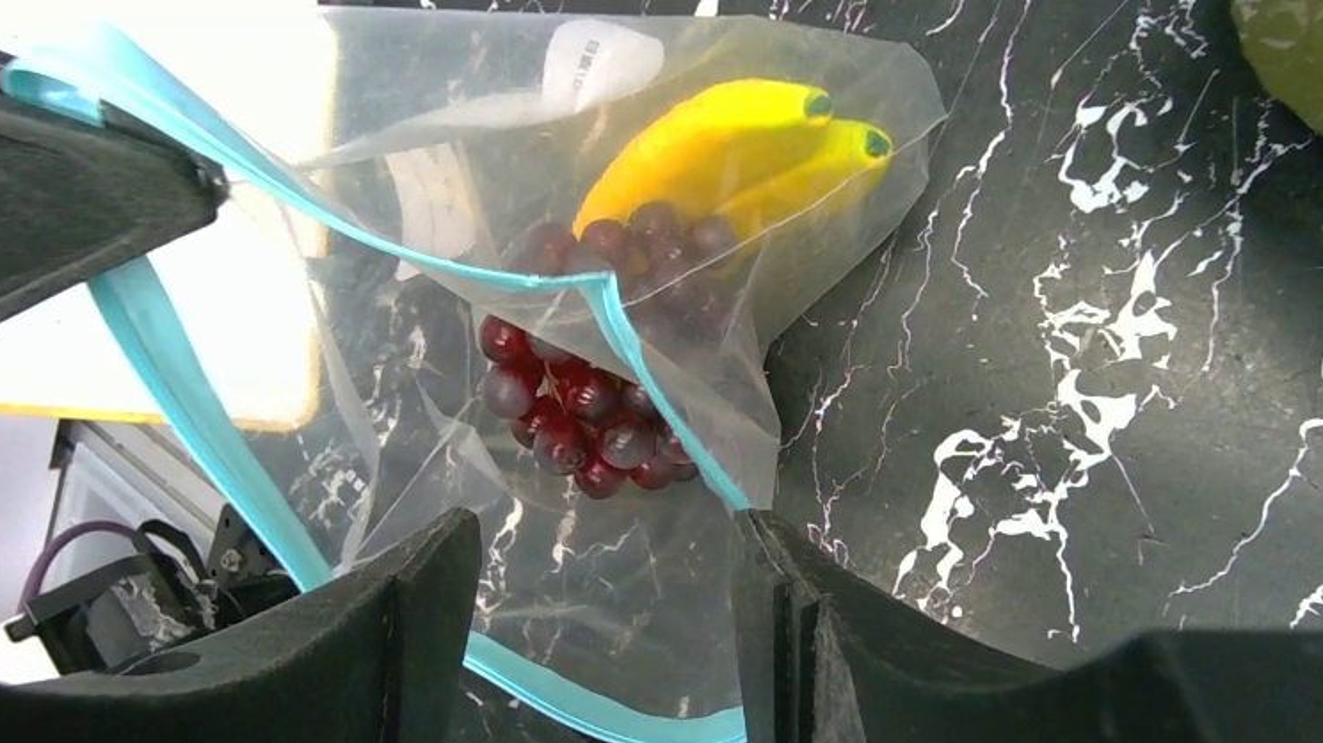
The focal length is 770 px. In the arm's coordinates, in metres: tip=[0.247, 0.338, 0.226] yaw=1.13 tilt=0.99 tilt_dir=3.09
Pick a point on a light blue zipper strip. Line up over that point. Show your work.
Light blue zipper strip: at (80, 75)
Where the gripper would land: (861, 476)
Offset right in the image ≈ -0.048 m
Offset up in the image ≈ 0.070 m
Image right, in the arm's axes = (cos(yaw), sin(yaw)) = (cos(1.13), sin(1.13)) = (0.427, 0.904)
Image up, in the arm's axes = (-sin(yaw), cos(yaw)) = (-0.904, 0.427)
Move = offset right · image right + offset up · image up = -0.048 · (0.427, 0.904) + 0.070 · (-0.904, 0.427) = (-0.084, -0.014) m
Goal = tip + move = (0.247, 0.338) + (-0.084, -0.014) = (0.163, 0.324) m
Distance to move = √((-0.084)² + (-0.014)²) = 0.085 m
Lined up before moving (within 0.02 m)? 0.085 ≥ 0.02, so no
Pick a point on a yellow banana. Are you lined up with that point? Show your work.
Yellow banana: at (735, 134)
Where the gripper would land: (861, 476)
Offset right in the image ≈ -0.015 m
Offset up in the image ≈ 0.117 m
Image right, in the arm's axes = (cos(yaw), sin(yaw)) = (cos(1.13), sin(1.13)) = (0.427, 0.904)
Image up, in the arm's axes = (-sin(yaw), cos(yaw)) = (-0.904, 0.427)
Move = offset right · image right + offset up · image up = -0.015 · (0.427, 0.904) + 0.117 · (-0.904, 0.427) = (-0.112, 0.036) m
Goal = tip + move = (0.247, 0.338) + (-0.112, 0.036) = (0.135, 0.374) m
Distance to move = √((-0.112)² + 0.036²) = 0.118 m
Lined up (within 0.02 m)? 0.118 ≥ 0.02, so no
